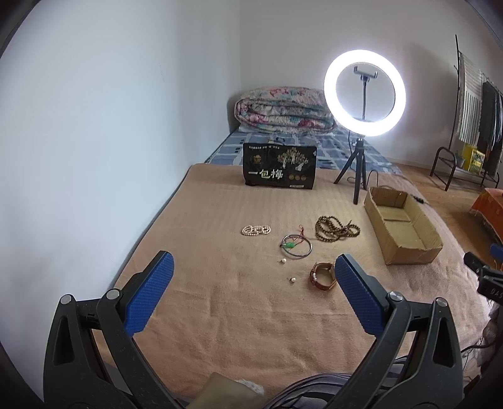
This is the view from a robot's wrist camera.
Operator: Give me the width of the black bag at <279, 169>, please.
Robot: roughly 13.9 cm
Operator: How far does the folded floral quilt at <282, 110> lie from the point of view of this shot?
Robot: roughly 120.5 cm
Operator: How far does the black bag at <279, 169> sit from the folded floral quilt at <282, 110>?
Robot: roughly 77.9 cm
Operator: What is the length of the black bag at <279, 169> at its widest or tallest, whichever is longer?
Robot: roughly 24.0 cm
